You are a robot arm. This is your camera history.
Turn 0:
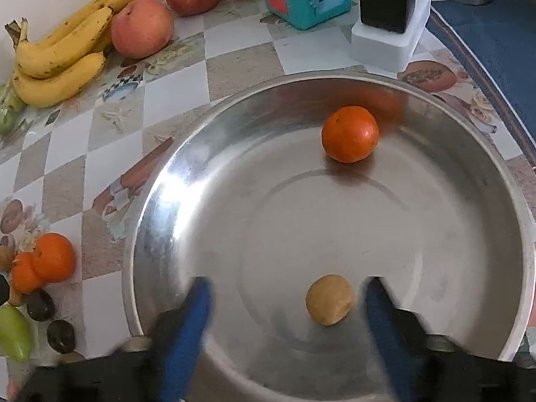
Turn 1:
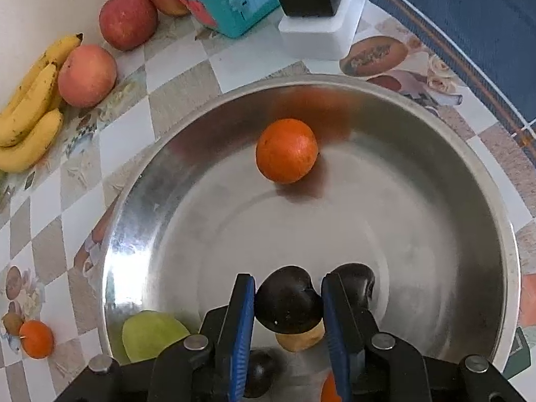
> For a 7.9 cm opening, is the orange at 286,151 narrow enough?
Yes
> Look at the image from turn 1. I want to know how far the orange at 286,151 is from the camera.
About 16.3 cm
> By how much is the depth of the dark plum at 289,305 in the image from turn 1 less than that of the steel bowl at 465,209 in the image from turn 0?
6.1 cm
